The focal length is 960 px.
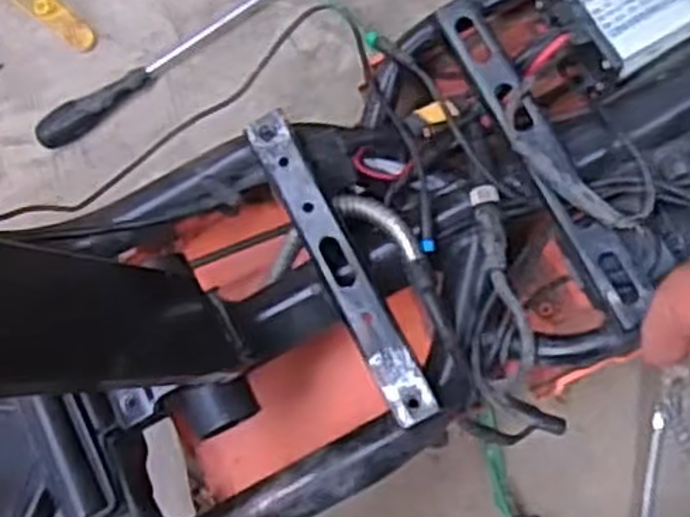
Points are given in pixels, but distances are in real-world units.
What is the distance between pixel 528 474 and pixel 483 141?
1.173 feet

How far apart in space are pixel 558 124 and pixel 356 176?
11.5 centimetres

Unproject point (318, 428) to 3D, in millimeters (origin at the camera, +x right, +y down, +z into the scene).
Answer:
(-18, 109, 620)

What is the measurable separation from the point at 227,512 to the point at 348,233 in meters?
0.17

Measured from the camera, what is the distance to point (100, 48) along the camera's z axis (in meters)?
0.92

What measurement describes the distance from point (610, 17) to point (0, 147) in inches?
24.39

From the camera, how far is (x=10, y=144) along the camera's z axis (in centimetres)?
91.8

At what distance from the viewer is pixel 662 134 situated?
55.2cm

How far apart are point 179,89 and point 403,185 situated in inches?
16.33

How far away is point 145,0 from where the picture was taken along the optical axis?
916 millimetres

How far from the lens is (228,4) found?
0.90 metres

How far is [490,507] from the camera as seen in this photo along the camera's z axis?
0.79 m

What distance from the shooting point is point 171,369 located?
1.944 feet

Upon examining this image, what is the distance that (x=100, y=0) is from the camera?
92.2 cm

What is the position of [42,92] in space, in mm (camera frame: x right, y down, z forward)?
(-297, -163, 926)

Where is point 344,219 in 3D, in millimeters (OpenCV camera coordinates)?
(-1, -22, 546)

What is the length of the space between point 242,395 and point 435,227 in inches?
5.63

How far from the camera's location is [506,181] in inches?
21.52
